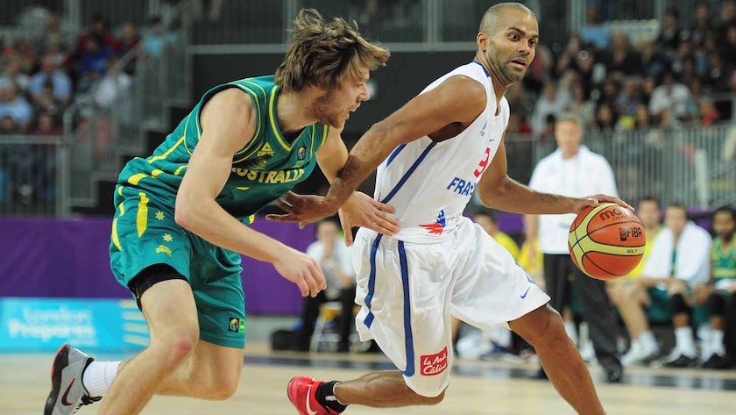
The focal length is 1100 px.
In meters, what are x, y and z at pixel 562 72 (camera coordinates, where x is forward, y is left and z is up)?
(15.40, -2.71, 1.88)

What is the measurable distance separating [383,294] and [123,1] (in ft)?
49.2

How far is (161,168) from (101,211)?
11.1 meters

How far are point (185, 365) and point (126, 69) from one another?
12926mm

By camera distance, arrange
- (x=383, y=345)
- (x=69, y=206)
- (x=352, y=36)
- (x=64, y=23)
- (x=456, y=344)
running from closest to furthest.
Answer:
(x=352, y=36) < (x=383, y=345) < (x=456, y=344) < (x=69, y=206) < (x=64, y=23)

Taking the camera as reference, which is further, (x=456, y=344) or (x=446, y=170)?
(x=456, y=344)

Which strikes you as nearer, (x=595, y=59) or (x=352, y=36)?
(x=352, y=36)

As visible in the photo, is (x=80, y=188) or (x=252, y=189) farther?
(x=80, y=188)

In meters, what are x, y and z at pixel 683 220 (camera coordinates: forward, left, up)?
(10.31, -2.95, -0.12)

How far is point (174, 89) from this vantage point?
665 inches

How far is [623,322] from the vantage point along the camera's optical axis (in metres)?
10.7

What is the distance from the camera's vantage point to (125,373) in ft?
12.7

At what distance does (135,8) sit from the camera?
18.6 meters

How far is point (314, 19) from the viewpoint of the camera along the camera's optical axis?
4208 millimetres

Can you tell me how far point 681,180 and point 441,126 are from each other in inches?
345

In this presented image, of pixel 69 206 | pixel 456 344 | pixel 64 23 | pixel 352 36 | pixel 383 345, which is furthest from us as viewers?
pixel 64 23

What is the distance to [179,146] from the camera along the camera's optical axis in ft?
14.4

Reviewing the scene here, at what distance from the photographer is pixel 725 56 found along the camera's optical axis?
14658 millimetres

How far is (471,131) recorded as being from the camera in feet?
15.3

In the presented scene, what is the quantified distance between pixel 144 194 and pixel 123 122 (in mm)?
11769

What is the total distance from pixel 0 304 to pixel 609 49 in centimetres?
888

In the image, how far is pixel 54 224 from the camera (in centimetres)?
1316

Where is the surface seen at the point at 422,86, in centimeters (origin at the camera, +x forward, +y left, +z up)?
(1617, -80, 177)
